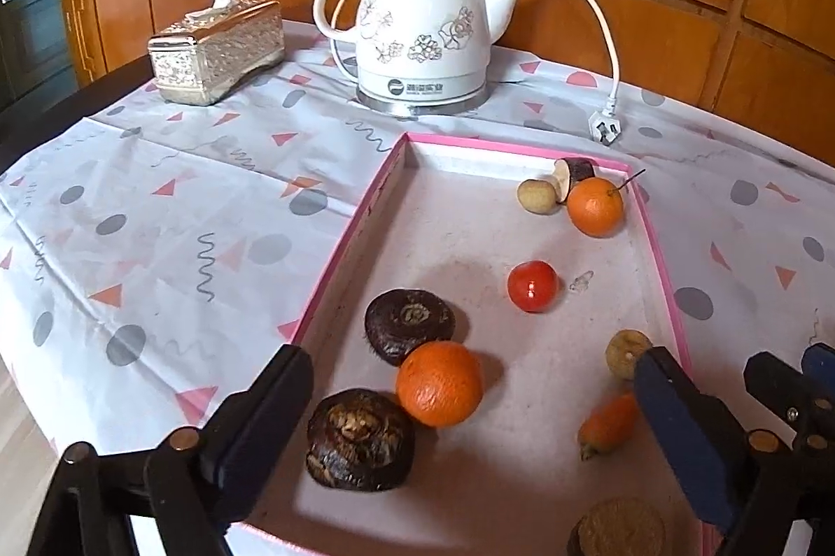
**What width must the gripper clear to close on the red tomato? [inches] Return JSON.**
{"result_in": 1.1}

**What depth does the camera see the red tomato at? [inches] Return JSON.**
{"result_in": 9.0}

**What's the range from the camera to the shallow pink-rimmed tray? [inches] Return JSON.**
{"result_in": 6.1}

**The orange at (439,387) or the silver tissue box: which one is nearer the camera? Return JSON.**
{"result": "orange"}

